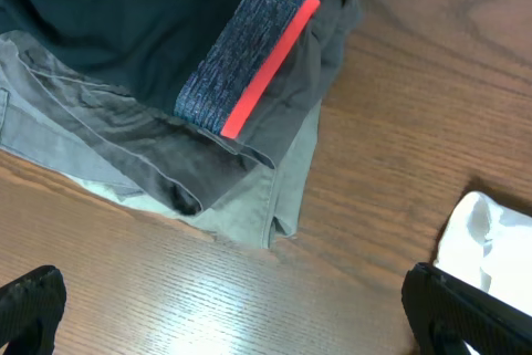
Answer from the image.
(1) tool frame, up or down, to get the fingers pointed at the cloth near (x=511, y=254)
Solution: You'd move down.
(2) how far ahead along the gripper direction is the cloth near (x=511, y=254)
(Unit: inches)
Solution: Approx. 6.2in.
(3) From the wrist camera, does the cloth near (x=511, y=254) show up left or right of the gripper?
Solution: My answer: right.
